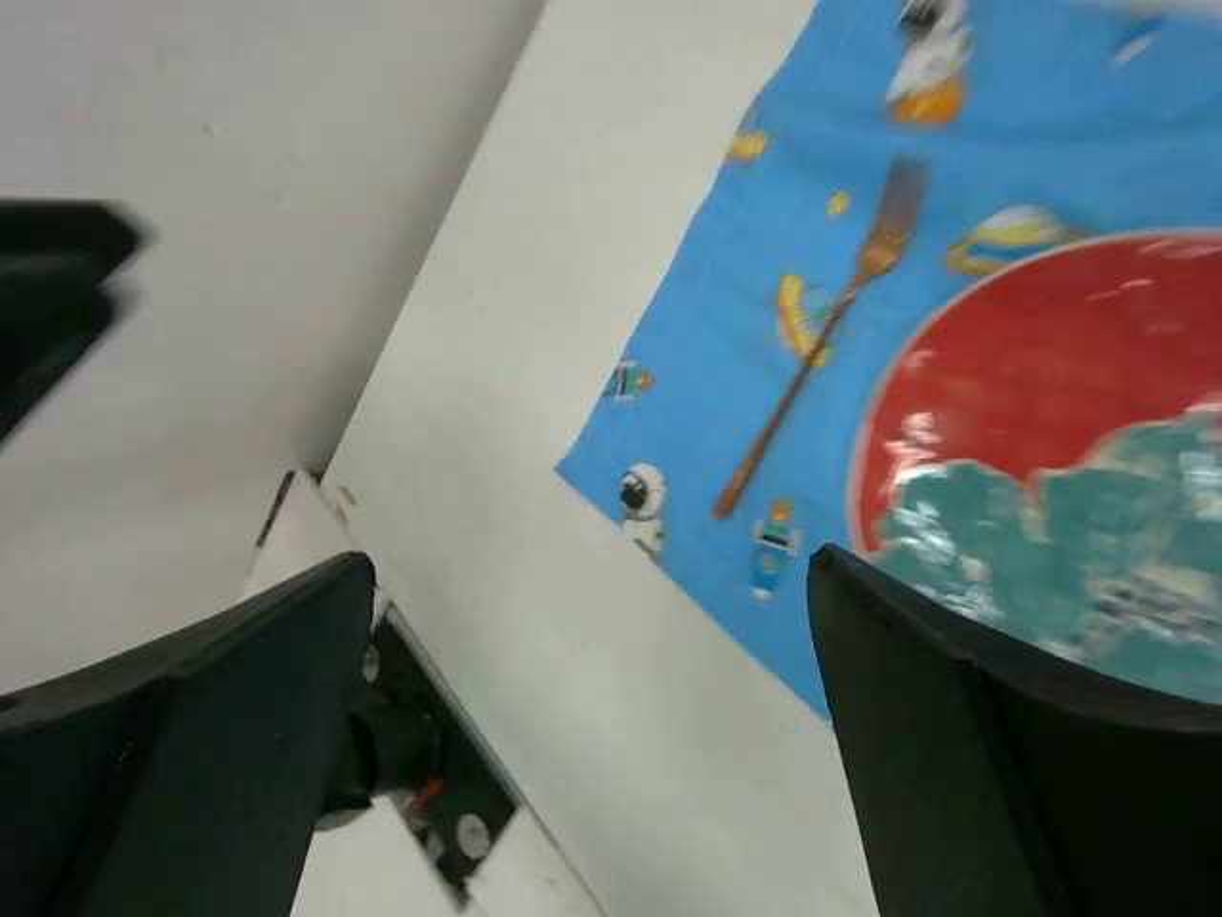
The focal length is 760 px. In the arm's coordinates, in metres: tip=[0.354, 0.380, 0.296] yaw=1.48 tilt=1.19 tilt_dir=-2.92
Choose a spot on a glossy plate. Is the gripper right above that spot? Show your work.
Glossy plate: at (1037, 469)
Going straight down, the gripper lands at: (942, 591)
Gap right in the image ≈ 0.047 m
Gap up in the image ≈ 0.050 m
Image right, in the arm's axes = (cos(yaw), sin(yaw)) = (cos(1.48), sin(1.48)) = (0.091, 0.996)
Image up, in the arm's axes = (-sin(yaw), cos(yaw)) = (-0.996, 0.091)
Move = gap right * image right + gap up * image up = 0.047 * (0.091, 0.996) + 0.050 * (-0.996, 0.091) = (-0.046, 0.051) m
Target = tip + move = (0.354, 0.380) + (-0.046, 0.051) = (0.308, 0.431) m
Length of the move = sqrt((-0.046)^2 + 0.051^2) = 0.069 m
Lined up (within 0.02 m)? 0.069 >= 0.02, so no
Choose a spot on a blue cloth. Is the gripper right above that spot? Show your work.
Blue cloth: at (1096, 142)
Going straight down, the gripper lands at: (942, 591)
Gap right in the image ≈ 0.087 m
Gap up in the image ≈ 0.190 m
Image right, in the arm's axes = (cos(yaw), sin(yaw)) = (cos(1.48), sin(1.48)) = (0.091, 0.996)
Image up, in the arm's axes = (-sin(yaw), cos(yaw)) = (-0.996, 0.091)
Move = gap right * image right + gap up * image up = 0.087 * (0.091, 0.996) + 0.190 * (-0.996, 0.091) = (-0.181, 0.104) m
Target = tip + move = (0.354, 0.380) + (-0.181, 0.104) = (0.173, 0.484) m
Length of the move = sqrt((-0.181)^2 + 0.104^2) = 0.209 m
Lined up (within 0.02 m)? 0.209 >= 0.02, so no
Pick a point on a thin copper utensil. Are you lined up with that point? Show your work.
Thin copper utensil: at (888, 237)
Going straight down, the gripper lands at: (942, 591)
Gap right in the image ≈ -0.004 m
Gap up in the image ≈ 0.174 m
Image right, in the arm's axes = (cos(yaw), sin(yaw)) = (cos(1.48), sin(1.48)) = (0.091, 0.996)
Image up, in the arm's axes = (-sin(yaw), cos(yaw)) = (-0.996, 0.091)
Move = gap right * image right + gap up * image up = -0.004 * (0.091, 0.996) + 0.174 * (-0.996, 0.091) = (-0.174, 0.012) m
Target = tip + move = (0.354, 0.380) + (-0.174, 0.012) = (0.180, 0.392) m
Length of the move = sqrt((-0.174)^2 + 0.012^2) = 0.174 m
Lined up (within 0.02 m)? 0.174 >= 0.02, so no
